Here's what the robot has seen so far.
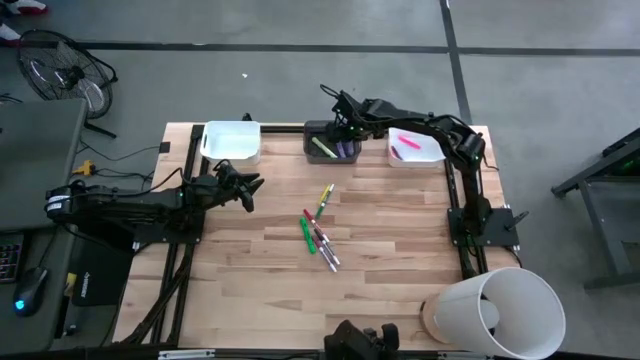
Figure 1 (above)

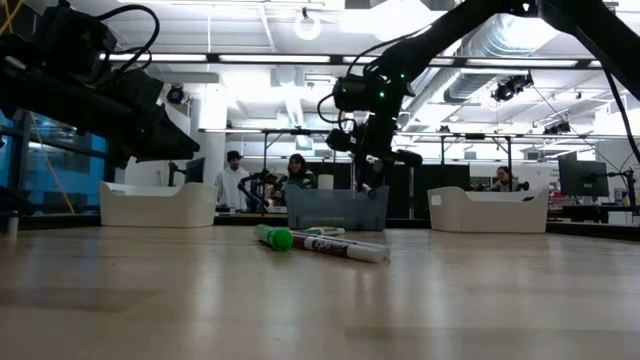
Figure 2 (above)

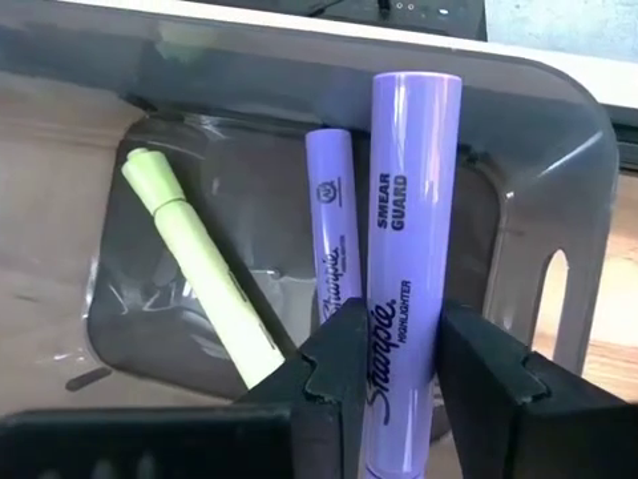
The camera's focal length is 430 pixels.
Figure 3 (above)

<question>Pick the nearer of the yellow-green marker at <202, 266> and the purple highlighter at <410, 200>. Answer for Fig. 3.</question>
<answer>the purple highlighter</answer>
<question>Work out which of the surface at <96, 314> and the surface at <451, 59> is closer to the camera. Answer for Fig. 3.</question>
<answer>the surface at <451, 59></answer>
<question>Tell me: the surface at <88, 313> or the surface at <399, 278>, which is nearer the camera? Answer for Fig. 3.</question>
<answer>the surface at <399, 278></answer>
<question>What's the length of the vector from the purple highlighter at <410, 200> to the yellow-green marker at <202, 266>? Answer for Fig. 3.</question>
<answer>119 mm</answer>
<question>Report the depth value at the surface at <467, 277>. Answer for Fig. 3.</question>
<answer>173 mm</answer>
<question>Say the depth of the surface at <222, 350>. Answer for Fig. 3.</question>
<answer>199 mm</answer>
